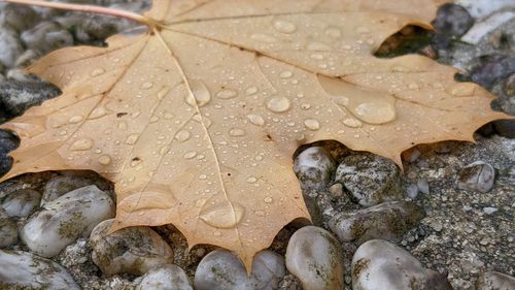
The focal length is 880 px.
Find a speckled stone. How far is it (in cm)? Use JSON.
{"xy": [128, 250], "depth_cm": 22.0}
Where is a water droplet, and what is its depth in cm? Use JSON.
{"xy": [361, 102], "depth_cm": 24.0}
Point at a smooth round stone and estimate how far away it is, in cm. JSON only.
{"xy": [67, 220], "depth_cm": 22.7}
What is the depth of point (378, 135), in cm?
23.3
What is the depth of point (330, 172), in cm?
24.0
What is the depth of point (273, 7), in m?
0.274
